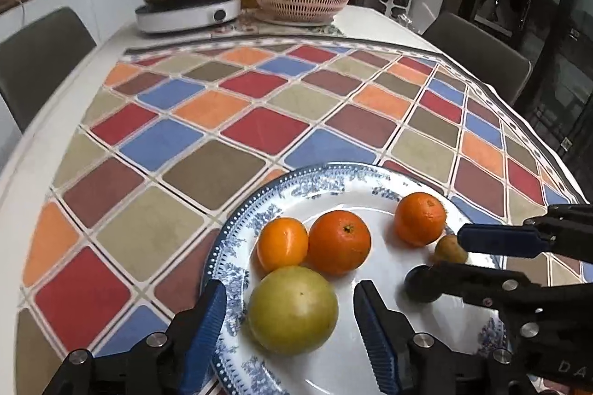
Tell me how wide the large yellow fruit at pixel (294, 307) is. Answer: 44 millimetres
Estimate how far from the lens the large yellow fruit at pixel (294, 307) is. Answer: 126 millimetres
